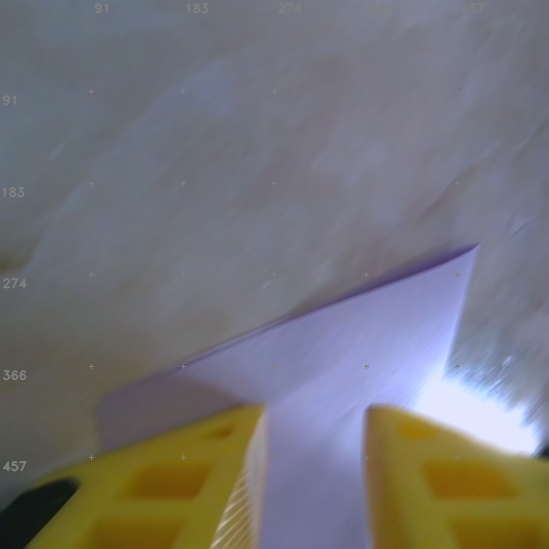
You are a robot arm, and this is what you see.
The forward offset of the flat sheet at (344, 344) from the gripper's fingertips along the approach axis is 1.7 cm.
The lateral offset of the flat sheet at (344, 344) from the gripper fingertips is 0.6 cm to the right.
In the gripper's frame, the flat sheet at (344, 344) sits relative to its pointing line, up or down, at 0.7 cm up.
